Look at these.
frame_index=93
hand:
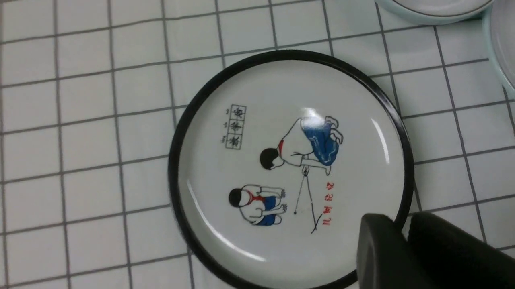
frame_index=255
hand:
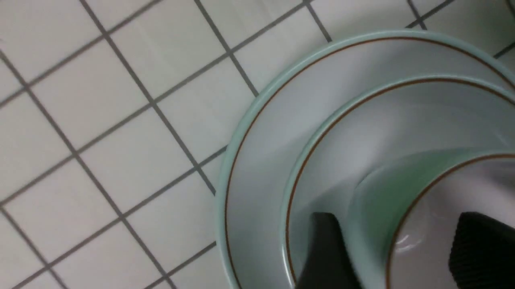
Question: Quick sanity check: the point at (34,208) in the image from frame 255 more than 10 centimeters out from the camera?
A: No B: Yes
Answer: B: Yes

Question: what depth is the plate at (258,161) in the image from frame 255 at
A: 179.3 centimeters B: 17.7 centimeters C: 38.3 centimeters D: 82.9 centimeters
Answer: B: 17.7 centimeters

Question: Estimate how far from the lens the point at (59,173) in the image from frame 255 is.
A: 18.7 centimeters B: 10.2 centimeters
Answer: A: 18.7 centimeters

